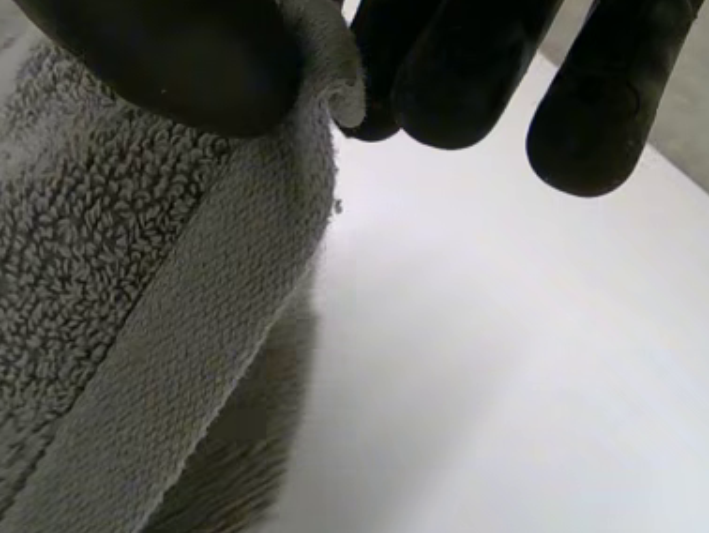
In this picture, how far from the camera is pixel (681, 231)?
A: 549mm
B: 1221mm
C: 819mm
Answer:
A
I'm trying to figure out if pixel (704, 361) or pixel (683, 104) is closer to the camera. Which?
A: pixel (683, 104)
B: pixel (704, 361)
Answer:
B
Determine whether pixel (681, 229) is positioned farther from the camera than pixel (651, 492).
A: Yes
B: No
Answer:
A
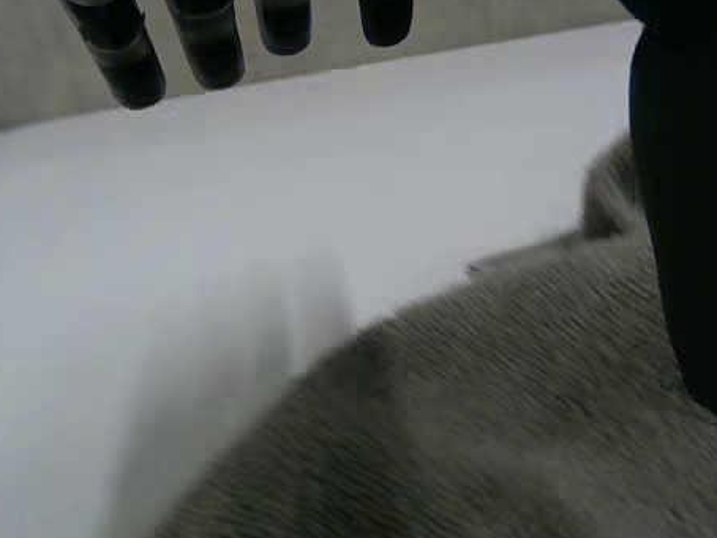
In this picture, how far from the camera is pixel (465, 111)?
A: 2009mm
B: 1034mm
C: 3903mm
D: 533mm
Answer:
D
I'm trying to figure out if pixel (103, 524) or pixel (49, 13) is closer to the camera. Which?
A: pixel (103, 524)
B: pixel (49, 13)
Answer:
A
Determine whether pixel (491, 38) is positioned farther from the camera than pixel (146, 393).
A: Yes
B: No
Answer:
A
